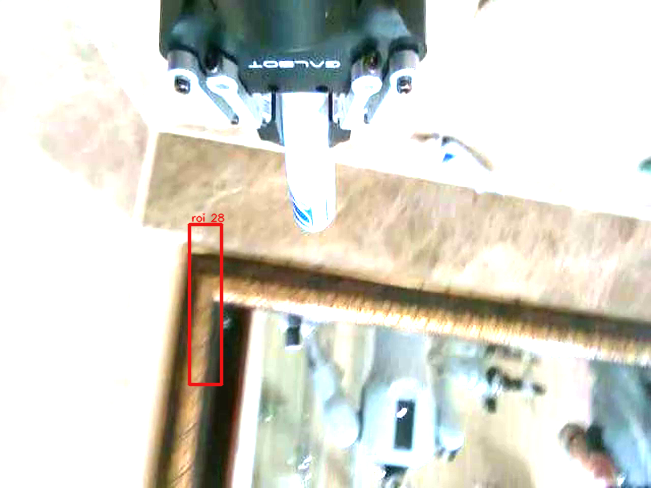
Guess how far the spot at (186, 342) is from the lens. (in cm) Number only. 46.8
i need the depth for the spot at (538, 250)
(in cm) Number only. 50.7
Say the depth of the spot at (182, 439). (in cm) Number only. 44.8
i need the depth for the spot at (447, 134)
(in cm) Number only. 44.4
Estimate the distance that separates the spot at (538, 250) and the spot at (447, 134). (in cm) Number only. 21.3
